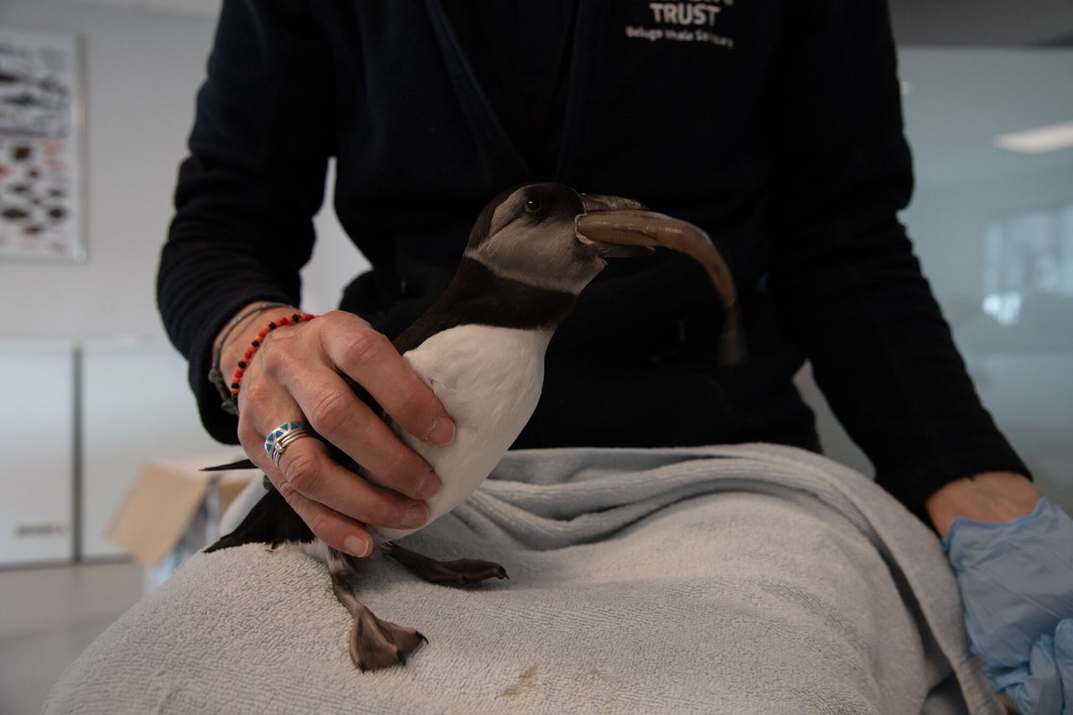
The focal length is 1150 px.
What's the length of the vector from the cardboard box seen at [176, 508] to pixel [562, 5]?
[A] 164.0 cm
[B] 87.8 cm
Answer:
[B] 87.8 cm
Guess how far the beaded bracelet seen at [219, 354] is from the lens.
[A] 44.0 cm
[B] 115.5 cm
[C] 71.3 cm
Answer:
[C] 71.3 cm
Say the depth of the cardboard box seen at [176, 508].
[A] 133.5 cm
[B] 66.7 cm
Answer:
[A] 133.5 cm
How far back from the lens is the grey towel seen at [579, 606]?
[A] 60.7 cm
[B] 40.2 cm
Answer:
[A] 60.7 cm
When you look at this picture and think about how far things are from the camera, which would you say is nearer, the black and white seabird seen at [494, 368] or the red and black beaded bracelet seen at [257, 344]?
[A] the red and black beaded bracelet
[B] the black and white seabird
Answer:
[B] the black and white seabird
